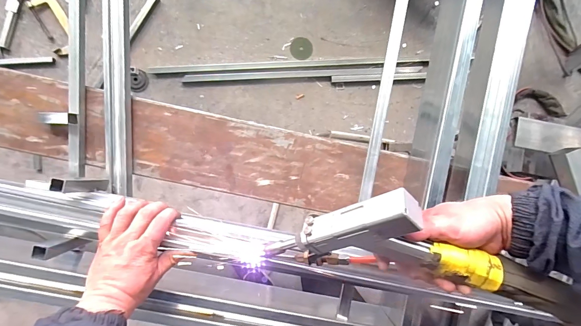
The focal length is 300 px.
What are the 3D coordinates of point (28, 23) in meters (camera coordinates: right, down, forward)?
(-1.012, -0.539, 1.171)

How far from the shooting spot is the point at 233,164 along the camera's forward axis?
1.948 feet

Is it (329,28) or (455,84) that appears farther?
(329,28)

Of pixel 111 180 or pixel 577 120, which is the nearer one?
pixel 111 180

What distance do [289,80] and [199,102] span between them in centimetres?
38.5

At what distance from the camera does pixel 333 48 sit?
1296 mm

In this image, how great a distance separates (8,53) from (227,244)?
134.1cm

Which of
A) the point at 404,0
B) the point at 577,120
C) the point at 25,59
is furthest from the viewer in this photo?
the point at 25,59

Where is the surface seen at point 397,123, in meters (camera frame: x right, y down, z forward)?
(0.461, -0.170, 1.304)

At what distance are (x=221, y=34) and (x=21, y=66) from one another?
758 millimetres

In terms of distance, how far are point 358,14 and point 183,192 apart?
1.060 m

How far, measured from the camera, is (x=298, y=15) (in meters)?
1.248

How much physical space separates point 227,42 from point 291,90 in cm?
32.0

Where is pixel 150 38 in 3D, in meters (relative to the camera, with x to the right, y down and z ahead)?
(-0.553, -0.492, 1.197)

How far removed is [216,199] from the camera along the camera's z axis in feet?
4.117

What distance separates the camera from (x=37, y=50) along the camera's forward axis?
1198mm

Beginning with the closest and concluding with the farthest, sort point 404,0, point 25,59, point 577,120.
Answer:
1. point 404,0
2. point 577,120
3. point 25,59

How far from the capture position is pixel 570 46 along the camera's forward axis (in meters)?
1.275

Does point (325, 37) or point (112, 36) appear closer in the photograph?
point (112, 36)

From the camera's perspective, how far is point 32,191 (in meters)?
0.447

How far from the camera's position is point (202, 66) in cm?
123.9

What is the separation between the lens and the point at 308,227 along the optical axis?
1.181ft

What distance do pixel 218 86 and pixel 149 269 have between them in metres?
0.956
